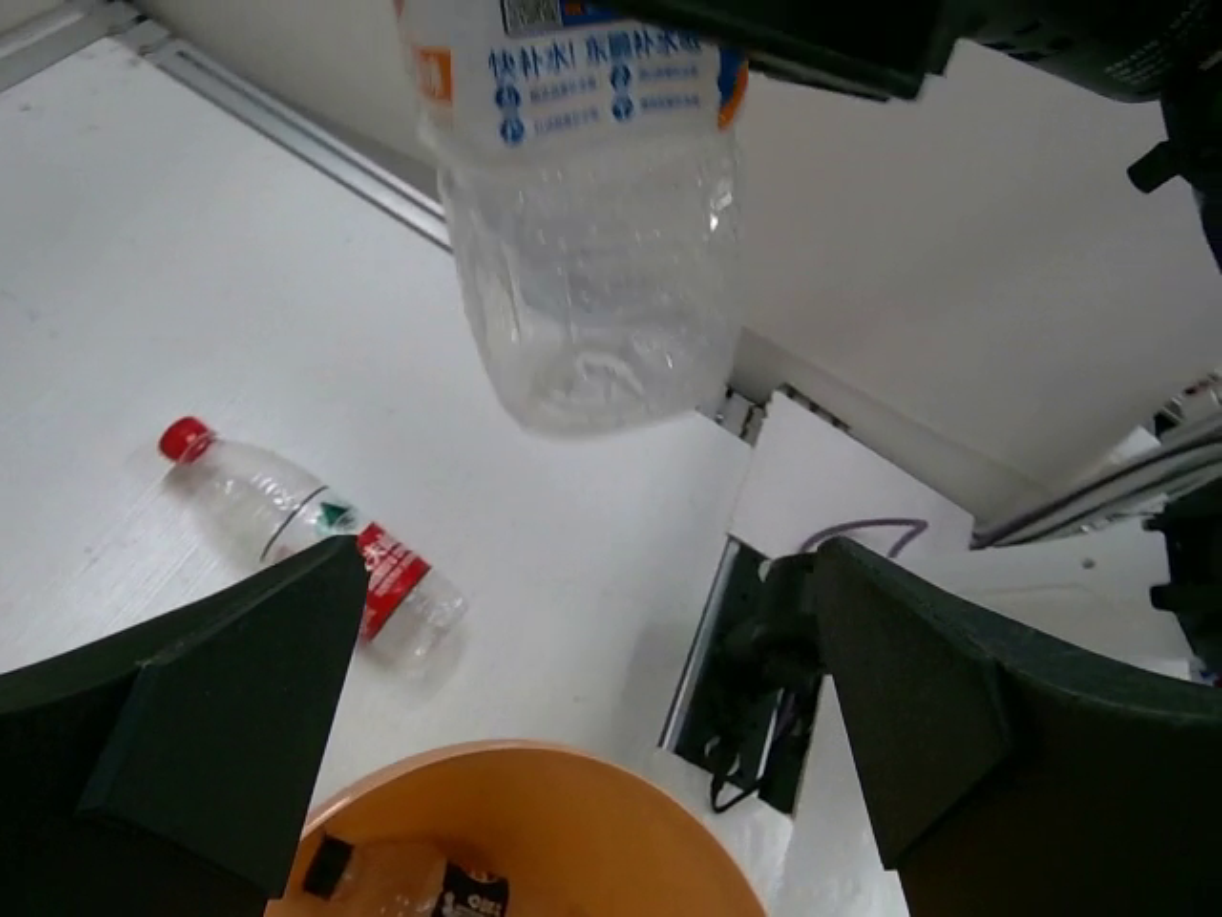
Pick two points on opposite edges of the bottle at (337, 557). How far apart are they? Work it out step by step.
Physical span ~ 22.3 cm
Opposite edges: (159, 443), (449, 628)
Span in the image = sqrt((449 - 159)**2 + (628 - 443)**2) = 344 px
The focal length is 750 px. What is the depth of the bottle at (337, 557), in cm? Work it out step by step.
Depth = focal length * physical span / span in the image = 750 * 22.3 / 344 = 48.6 cm
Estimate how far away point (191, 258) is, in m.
0.587
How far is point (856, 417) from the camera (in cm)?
78.3
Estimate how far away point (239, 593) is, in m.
0.110
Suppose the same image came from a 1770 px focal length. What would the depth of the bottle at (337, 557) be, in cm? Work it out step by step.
Depth = focal length * physical span / span in the image = 1770 * 22.3 / 344 = 114.7 cm
